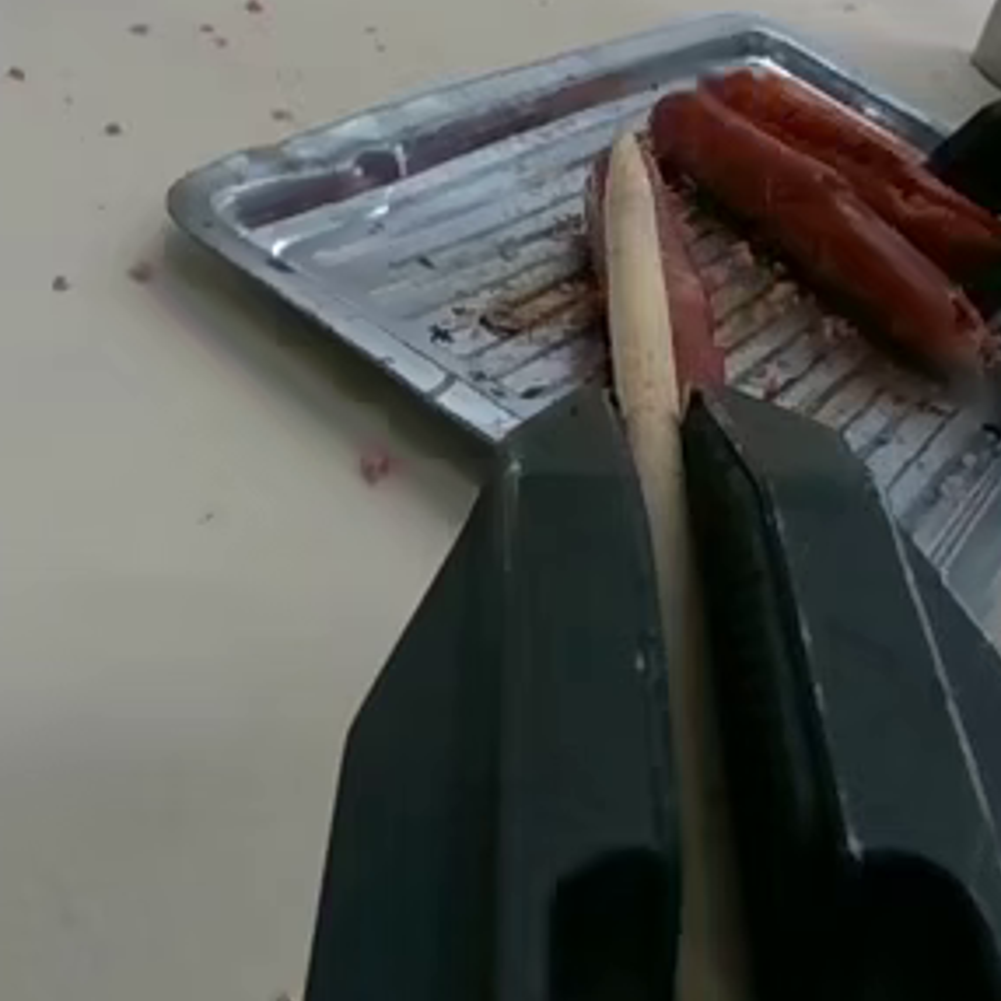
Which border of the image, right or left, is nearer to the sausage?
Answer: Right.
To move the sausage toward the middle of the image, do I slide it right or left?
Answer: Left.
